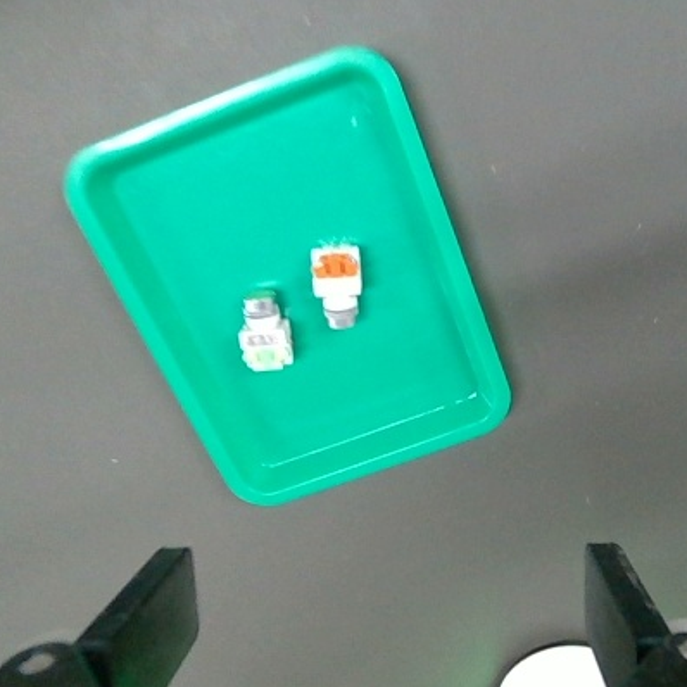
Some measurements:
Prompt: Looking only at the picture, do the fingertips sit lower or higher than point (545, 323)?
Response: The fingertips are lower in the picture.

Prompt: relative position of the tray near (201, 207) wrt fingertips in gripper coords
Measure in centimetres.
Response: Estimate: 17.6 cm left, 13.2 cm up and 37.7 cm forward.

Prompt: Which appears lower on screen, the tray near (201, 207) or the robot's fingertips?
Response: In the image, the robot's fingertips appear lower than the tray near (201, 207).

